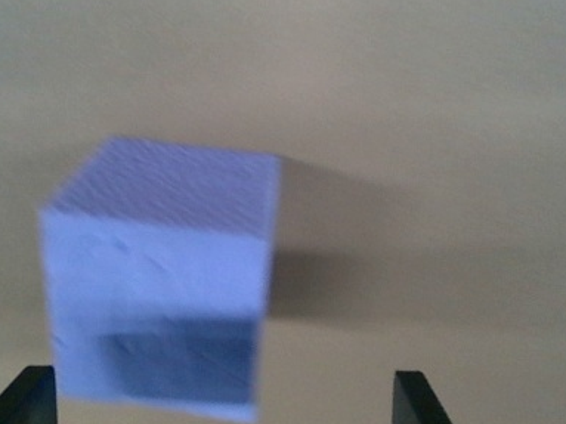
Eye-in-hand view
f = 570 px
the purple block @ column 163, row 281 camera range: 14.9 centimetres
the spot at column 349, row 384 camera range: 24.0 centimetres
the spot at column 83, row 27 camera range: 17.8 centimetres
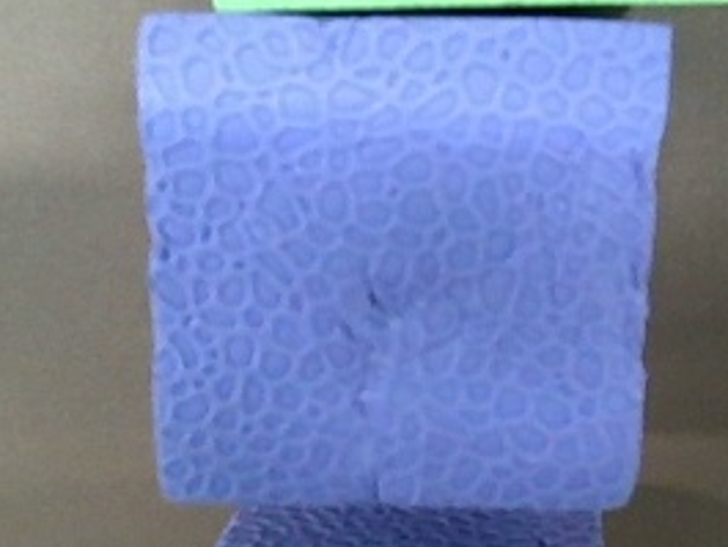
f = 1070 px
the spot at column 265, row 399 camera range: 12.9 centimetres
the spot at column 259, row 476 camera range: 13.1 centimetres
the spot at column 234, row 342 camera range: 12.7 centimetres
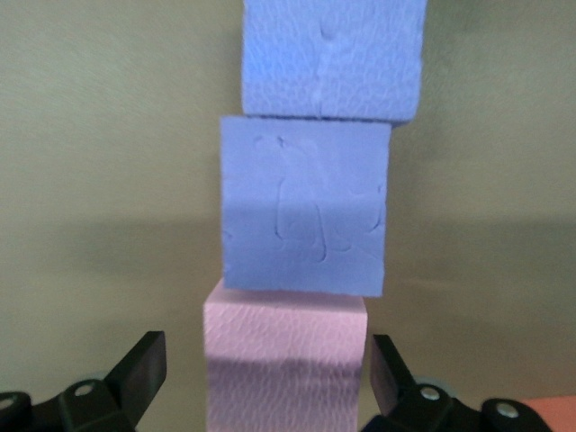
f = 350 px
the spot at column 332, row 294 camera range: 14.1 centimetres
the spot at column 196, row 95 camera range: 17.4 centimetres
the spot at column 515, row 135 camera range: 17.0 centimetres
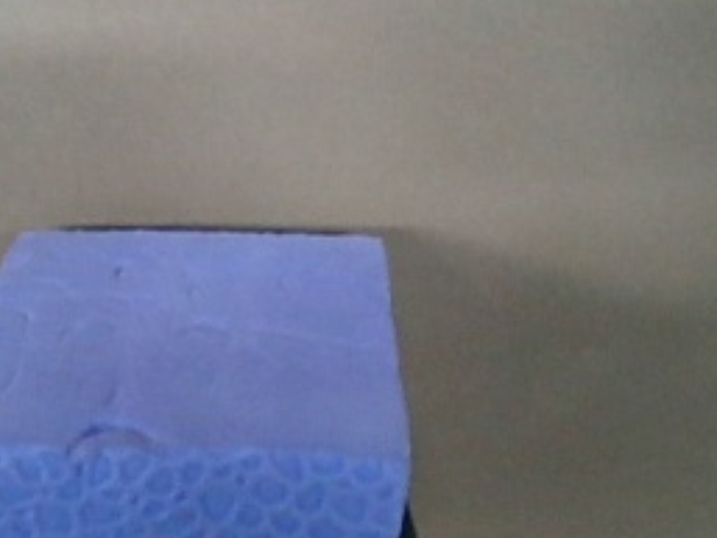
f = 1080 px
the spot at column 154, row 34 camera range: 16.9 centimetres
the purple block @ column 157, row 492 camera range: 12.4 centimetres
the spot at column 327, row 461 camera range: 12.5 centimetres
